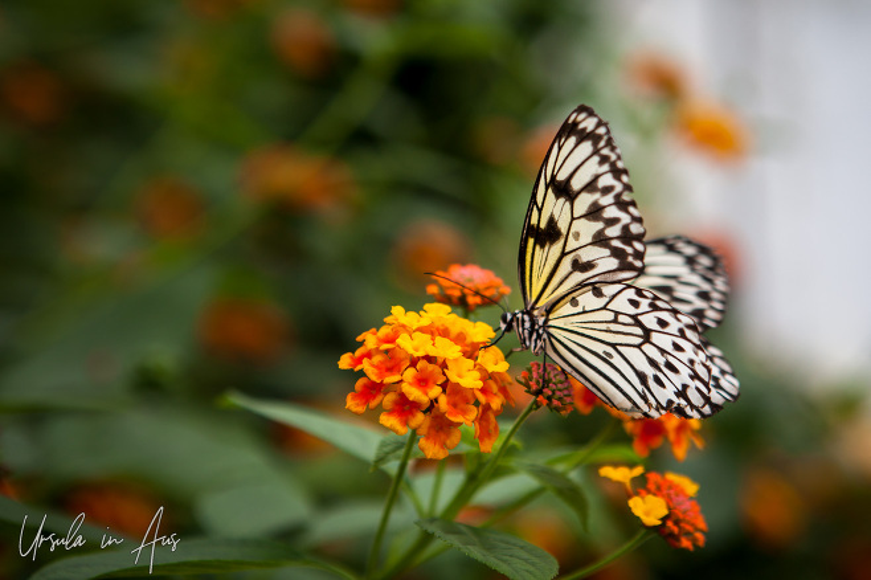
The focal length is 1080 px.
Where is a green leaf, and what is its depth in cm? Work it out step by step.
Position in the image: (314, 424)
Edge pixels: (225, 395), (377, 446)
Size in pixels = √((377 - 225)² + (446 - 395)²) = 160 px
Actual size ≈ 3.5 cm
Depth = focal length · actual size / size in pixels = 1080 · 3.5 / 160 = 23.6 cm
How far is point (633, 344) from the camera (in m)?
0.244
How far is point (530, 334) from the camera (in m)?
0.244
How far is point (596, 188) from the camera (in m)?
0.232
